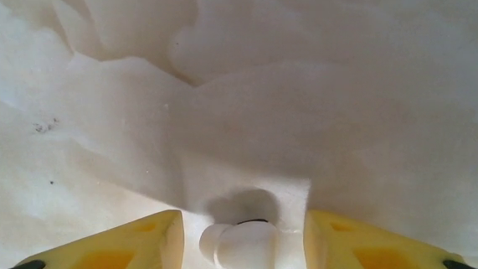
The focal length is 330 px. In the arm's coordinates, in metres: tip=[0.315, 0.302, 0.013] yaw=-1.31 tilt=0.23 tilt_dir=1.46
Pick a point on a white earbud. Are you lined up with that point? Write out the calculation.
White earbud: at (240, 248)
Spot straight below the gripper: (244, 226)
Offset right in the image ≈ 0.000 m
Offset up in the image ≈ -0.002 m
Image right, in the arm's axes = (cos(yaw), sin(yaw)) = (cos(-1.31), sin(-1.31)) = (0.258, -0.966)
Image up, in the arm's axes = (-sin(yaw), cos(yaw)) = (0.966, 0.258)
Move = offset right × image right + offset up × image up = 0.000 × (0.258, -0.966) + (-0.002) × (0.966, 0.258) = (-0.002, -0.001) m
Goal = tip + move = (0.315, 0.302) + (-0.002, -0.001) = (0.313, 0.301) m
Distance to move = √((-0.002)² + (-0.001)²) = 0.002 m
Lined up (within 0.02 m)? 0.002 < 0.02, so yes
